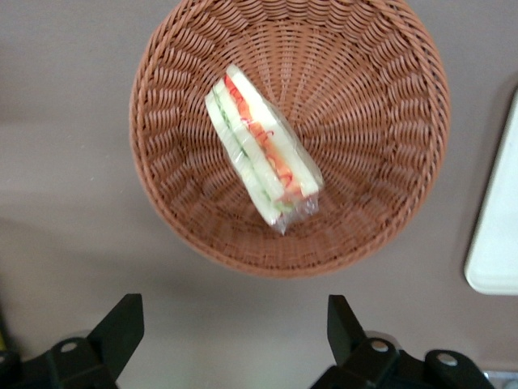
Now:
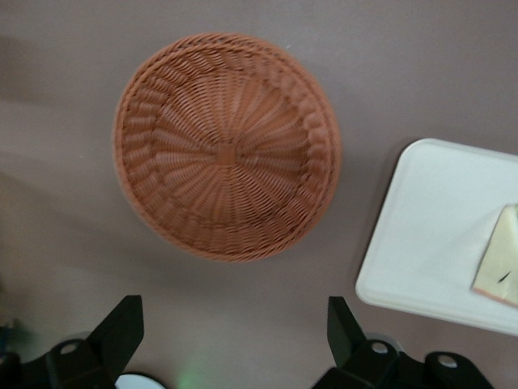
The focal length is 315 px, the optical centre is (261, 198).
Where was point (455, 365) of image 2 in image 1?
on the gripper
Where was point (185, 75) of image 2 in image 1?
[212, 41]
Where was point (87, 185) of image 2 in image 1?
[107, 213]
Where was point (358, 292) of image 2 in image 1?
[468, 281]
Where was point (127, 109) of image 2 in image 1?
[144, 101]
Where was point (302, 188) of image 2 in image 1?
[387, 164]
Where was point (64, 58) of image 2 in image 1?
[45, 53]
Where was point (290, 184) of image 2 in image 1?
[370, 161]
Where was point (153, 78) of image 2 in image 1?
[171, 50]
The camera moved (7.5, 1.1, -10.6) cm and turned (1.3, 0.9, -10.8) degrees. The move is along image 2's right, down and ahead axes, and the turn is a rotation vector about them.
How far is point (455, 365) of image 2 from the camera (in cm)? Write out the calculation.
Same point in image 1: it moves with the camera, so can't triangulate
Estimated depth ≈ 9.2 cm
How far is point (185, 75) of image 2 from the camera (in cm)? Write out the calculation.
Same point in image 1: (212, 41)
Lens distortion: small
Corrected for the turn = (212, 41) rotated by (-1.3, -0.9, 10.8) degrees = (237, 43)
Parallax in x = 237 - 185 = 52 px
Pixels from centre = 237 - 261 = -24 px
Depth = (focal length × move right - pixels from centre × move ahead) / parallax = (315 × 7.5 - (-24) × (-10.6)) / 52 = (2362.5 - 254.4) / 52 = 2108.1 / 52 = 40.5 cm
